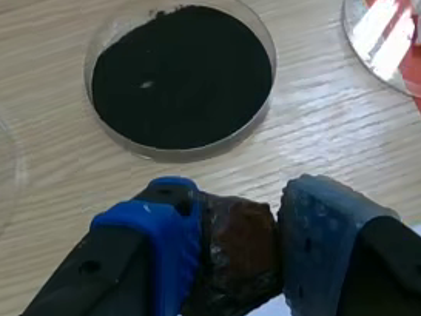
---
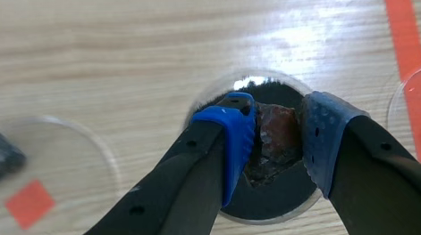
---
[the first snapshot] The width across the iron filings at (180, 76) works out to 8 cm.
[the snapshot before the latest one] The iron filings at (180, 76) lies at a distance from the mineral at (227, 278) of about 17 cm.
